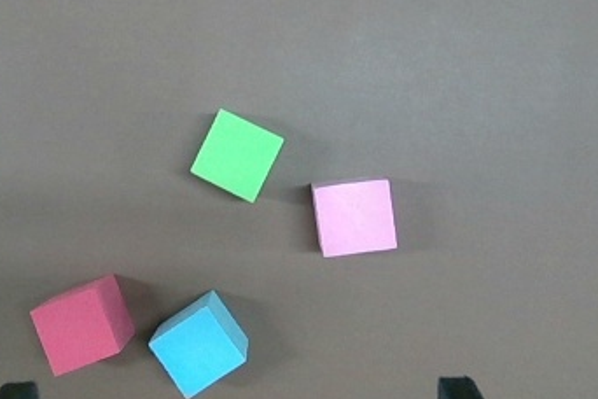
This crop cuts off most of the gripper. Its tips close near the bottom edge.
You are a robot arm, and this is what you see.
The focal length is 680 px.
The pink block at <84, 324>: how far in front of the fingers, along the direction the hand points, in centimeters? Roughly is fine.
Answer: 39 cm.
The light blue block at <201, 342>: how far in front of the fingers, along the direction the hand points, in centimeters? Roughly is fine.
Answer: 39 cm.
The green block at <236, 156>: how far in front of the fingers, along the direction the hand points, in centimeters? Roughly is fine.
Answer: 41 cm.
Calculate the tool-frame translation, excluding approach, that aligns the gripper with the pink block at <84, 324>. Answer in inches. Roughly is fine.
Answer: Left 6 in, down 5 in.
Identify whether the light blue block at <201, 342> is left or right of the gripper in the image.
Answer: Left.
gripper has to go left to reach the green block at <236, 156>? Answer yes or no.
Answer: Yes.
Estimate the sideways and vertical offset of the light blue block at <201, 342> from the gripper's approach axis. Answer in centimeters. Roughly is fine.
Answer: Left 6 cm, down 15 cm.
